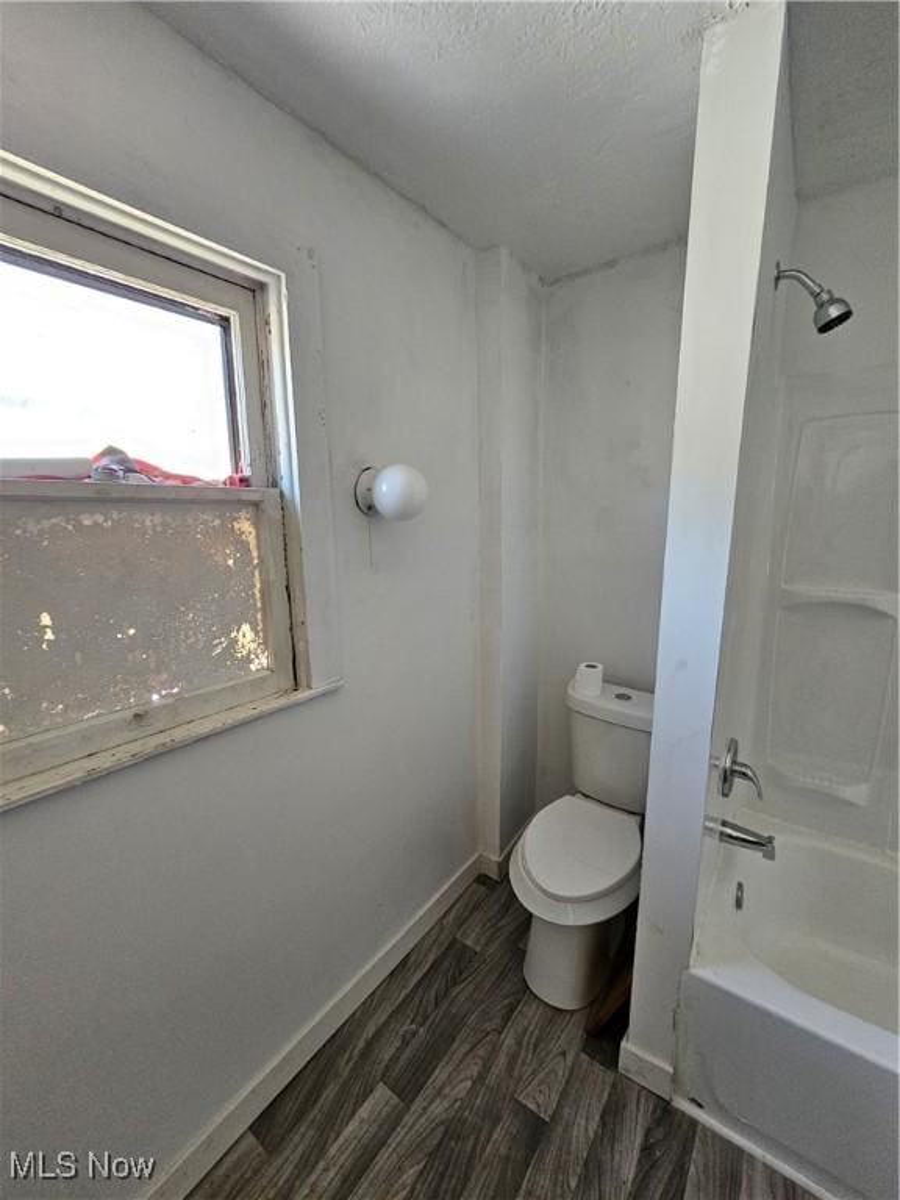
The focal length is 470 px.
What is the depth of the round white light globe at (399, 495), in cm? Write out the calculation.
Opposite edges: (370, 492), (427, 492)
Physical span ≈ 14.1 cm
Span in the image = 427 - 370 = 57 px
Distance = focal length × physical span / span in the image = 470 × 14.1 / 57 = 116.3 cm
